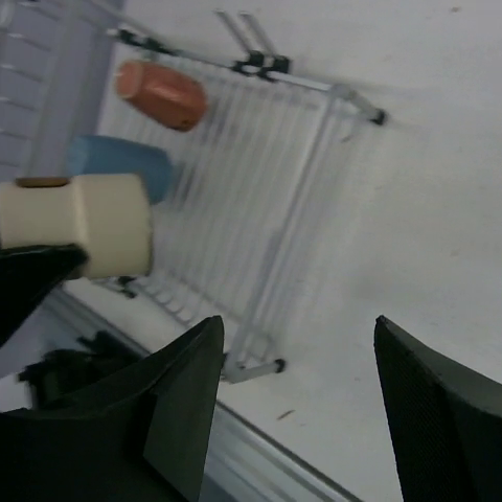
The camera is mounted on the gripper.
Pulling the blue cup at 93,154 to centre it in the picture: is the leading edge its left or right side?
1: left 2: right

2

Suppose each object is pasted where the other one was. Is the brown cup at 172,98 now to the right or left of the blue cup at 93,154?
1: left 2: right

1

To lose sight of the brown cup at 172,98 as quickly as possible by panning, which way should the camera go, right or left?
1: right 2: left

1

